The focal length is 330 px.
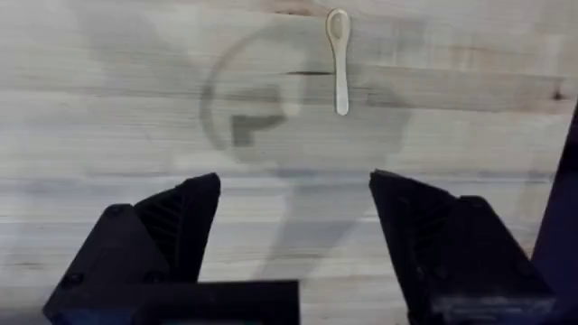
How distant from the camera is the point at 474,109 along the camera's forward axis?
1.309 feet

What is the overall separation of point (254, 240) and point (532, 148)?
1.229ft

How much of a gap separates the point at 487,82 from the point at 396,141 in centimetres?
12.7

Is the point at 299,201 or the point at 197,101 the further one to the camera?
the point at 299,201

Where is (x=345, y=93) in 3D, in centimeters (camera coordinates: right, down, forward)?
(5.9, -7.3, 37.2)

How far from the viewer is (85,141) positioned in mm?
351

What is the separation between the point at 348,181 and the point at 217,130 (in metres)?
0.167

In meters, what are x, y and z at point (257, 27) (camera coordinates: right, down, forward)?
(-0.036, -0.136, 0.343)

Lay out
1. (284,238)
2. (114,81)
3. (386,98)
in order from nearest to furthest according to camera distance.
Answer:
(114,81)
(386,98)
(284,238)

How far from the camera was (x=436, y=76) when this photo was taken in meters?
0.382

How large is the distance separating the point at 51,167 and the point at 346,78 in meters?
0.333

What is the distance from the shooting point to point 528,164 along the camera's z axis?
0.430m

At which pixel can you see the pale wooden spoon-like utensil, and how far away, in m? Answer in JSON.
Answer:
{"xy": [339, 59], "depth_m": 0.360}

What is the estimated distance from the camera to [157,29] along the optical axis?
0.331 meters

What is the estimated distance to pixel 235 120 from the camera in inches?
14.39

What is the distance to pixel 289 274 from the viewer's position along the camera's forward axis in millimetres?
430

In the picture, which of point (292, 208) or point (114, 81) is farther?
point (292, 208)

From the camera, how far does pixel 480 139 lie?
0.411 meters

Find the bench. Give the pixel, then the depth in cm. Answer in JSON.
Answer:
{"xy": [107, 107], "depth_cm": 34.5}
